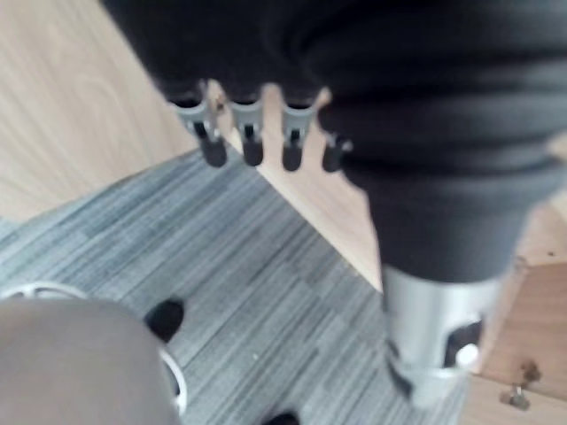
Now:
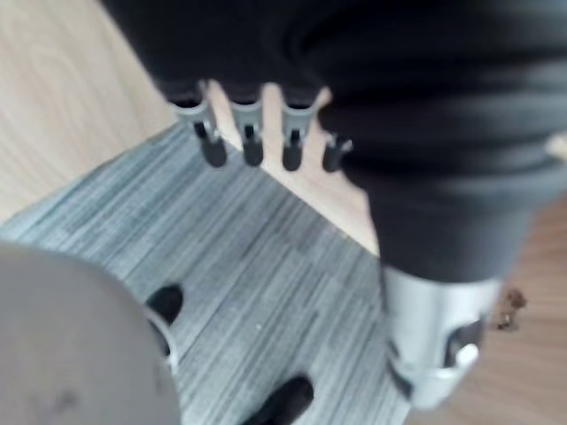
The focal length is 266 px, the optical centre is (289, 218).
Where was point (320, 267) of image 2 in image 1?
[326, 303]
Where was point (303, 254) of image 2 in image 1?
[311, 287]
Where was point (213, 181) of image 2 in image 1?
[232, 202]
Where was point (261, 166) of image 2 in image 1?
[281, 193]
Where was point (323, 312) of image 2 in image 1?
[324, 351]
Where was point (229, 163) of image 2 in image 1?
[250, 186]
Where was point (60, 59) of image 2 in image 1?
[103, 86]
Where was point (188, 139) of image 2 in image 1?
hidden
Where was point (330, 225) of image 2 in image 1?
[343, 260]
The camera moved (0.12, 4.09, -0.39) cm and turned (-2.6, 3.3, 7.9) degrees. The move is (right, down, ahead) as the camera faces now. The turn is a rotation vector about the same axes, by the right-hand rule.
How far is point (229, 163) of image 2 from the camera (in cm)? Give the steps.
Same point in image 1: (250, 186)
Lens distortion: small
Corrected for the turn = (250, 186) rotated by (2.6, -3.3, -7.9) degrees = (229, 180)
Shift in y = 180 - 163 = 17 px
Pixels from centre = 180 - 218 = -38 px
Depth = (focal length * move down - pixels from centre * move ahead) / shift = (266 * 4.09 - (-38) * (-0.39)) / 17 = (1087.94 - 14.82) / 17 = 1073.12 / 17 = 63.1 cm
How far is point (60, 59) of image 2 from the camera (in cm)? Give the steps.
Same point in image 1: (103, 86)
Lens distortion: small
Corrected for the turn = (103, 86) rotated by (2.6, -3.3, -7.9) degrees = (56, 94)
Shift in y = 94 - 59 = 35 px
Pixels from centre = 94 - 218 = -124 px
Depth = (focal length * move down - pixels from centre * move ahead) / shift = (266 * 4.09 - (-124) * (-0.39)) / 35 = (1087.94 - 48.36) / 35 = 1039.58 / 35 = 29.7 cm
